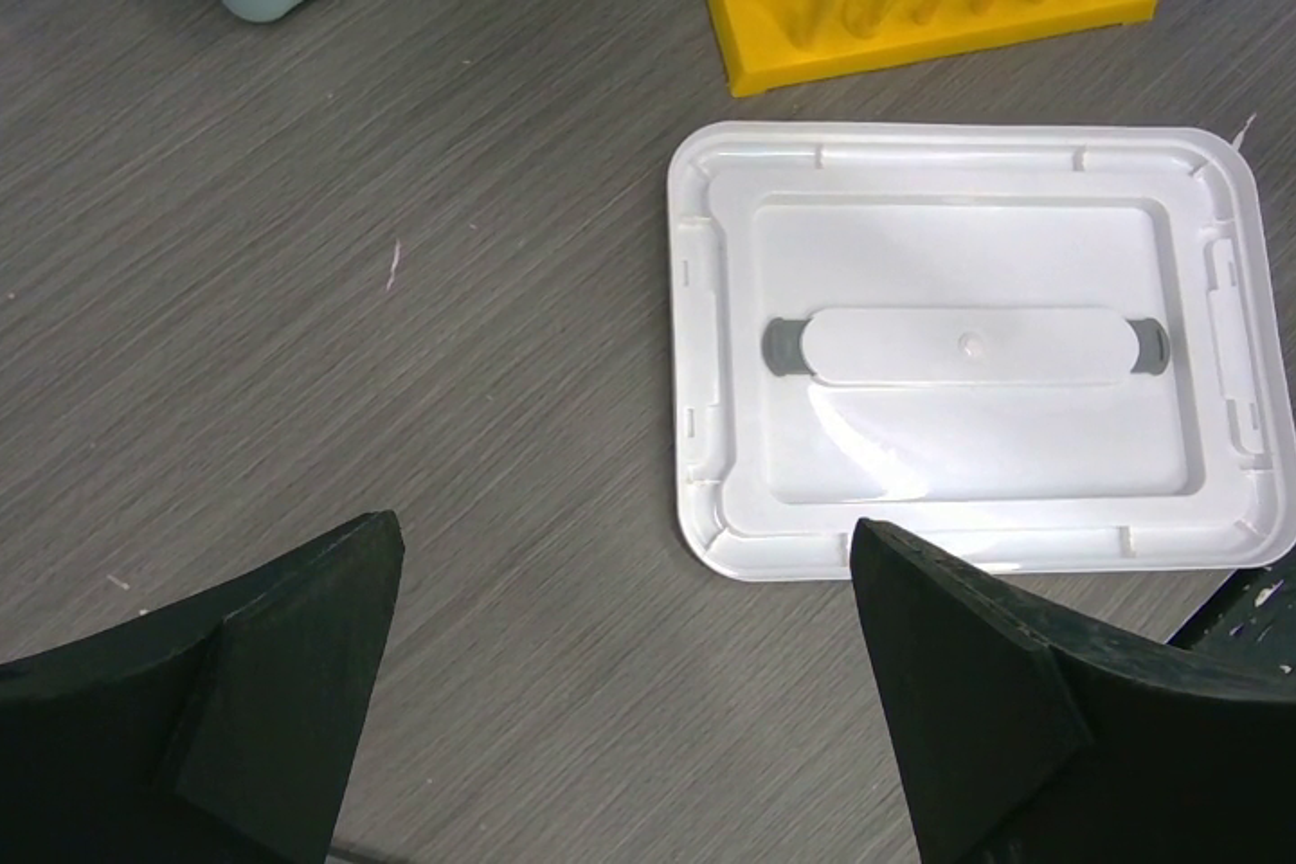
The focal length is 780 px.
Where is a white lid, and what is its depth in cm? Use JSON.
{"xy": [978, 364], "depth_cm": 37.6}
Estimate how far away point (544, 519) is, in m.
0.355
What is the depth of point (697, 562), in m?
0.356
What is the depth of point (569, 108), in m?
0.390
